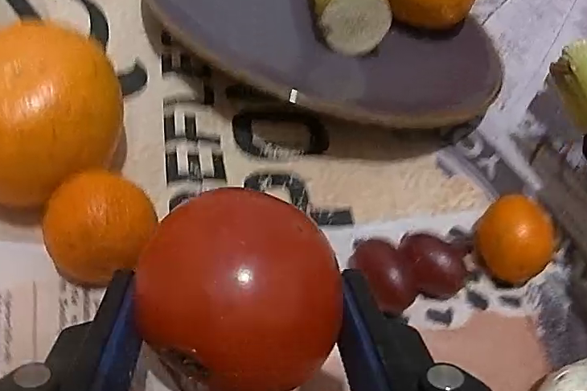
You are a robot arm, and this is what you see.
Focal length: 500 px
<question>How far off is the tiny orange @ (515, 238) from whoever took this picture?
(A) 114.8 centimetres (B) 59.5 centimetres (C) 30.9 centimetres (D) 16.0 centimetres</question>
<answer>D</answer>
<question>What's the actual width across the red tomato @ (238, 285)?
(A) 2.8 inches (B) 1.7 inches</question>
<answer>B</answer>
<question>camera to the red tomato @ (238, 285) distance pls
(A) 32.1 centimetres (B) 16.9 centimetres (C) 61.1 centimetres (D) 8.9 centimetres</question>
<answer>D</answer>
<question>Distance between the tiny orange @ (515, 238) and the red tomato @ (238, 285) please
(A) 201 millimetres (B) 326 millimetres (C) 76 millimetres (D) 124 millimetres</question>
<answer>D</answer>
